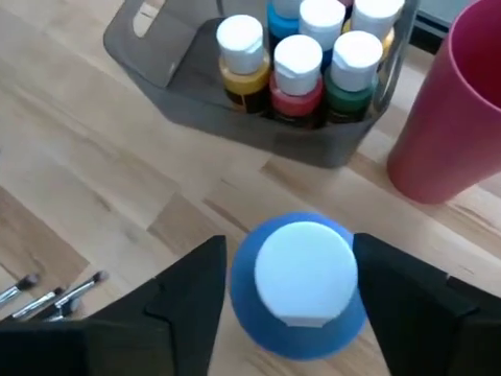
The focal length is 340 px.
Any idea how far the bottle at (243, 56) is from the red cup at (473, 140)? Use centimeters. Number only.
12.9
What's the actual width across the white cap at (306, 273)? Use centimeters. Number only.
2.7
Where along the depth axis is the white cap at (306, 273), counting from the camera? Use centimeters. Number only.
8.9
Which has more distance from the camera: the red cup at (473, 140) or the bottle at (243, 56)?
bottle
